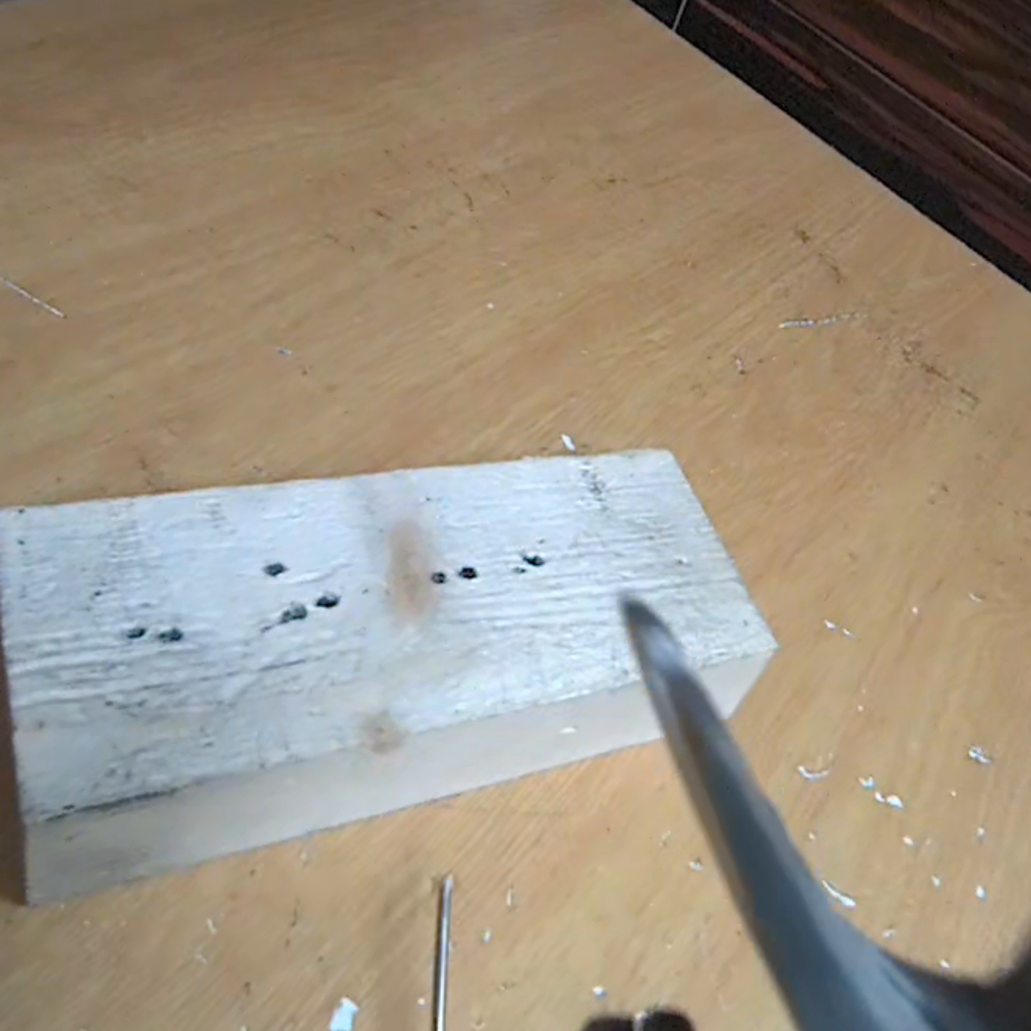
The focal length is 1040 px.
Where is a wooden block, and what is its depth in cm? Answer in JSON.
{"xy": [315, 656], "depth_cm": 25.5}
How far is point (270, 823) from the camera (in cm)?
25.3
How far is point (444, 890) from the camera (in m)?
0.269
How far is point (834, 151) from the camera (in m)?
0.713
